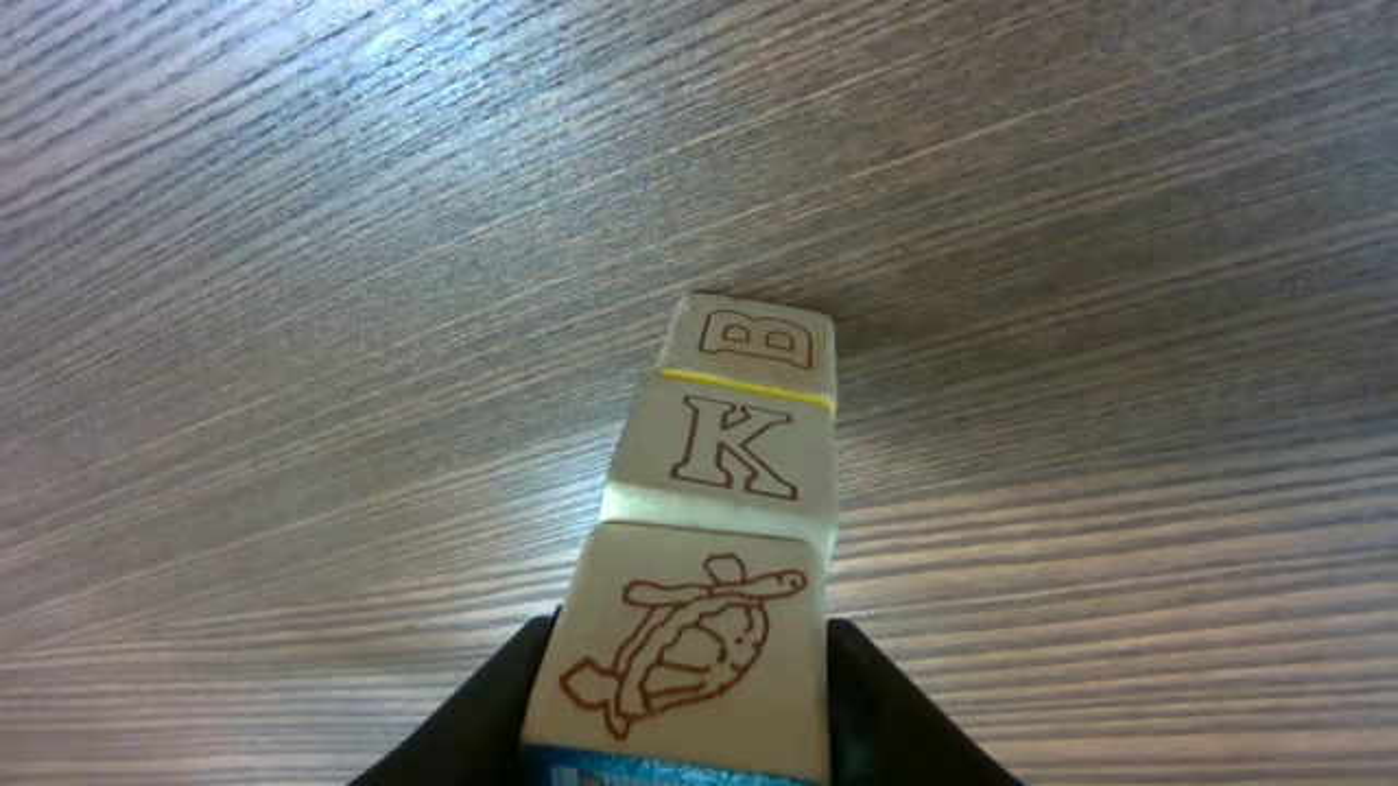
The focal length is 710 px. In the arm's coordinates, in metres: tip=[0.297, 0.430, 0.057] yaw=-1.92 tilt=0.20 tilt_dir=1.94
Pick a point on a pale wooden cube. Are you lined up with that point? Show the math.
Pale wooden cube: pixel (678, 695)
Going straight down, the gripper lands at: (740, 393)
Offset right in the image ≈ 0.001 m
Offset up in the image ≈ 0.014 m, after correcting for the viewing angle (in raw pixels, the point is below the landing spot)
Image right, in the arm's axes = (cos(yaw), sin(yaw)) = (cos(-1.92), sin(-1.92)) = (-0.342, -0.940)
Image up, in the arm's axes = (-sin(yaw), cos(yaw)) = (0.940, -0.342)
Move = offset right · image right + offset up · image up = 0.001 · (-0.342, -0.940) + 0.014 · (0.940, -0.342) = (0.013, -0.006) m
Target = tip + move = (0.297, 0.430) + (0.013, -0.006) = (0.310, 0.424) m
Length of the move = √(0.013² + (-0.006)²) = 0.014 m
Lined up (within 0.02 m)? 0.014 < 0.02, so yes
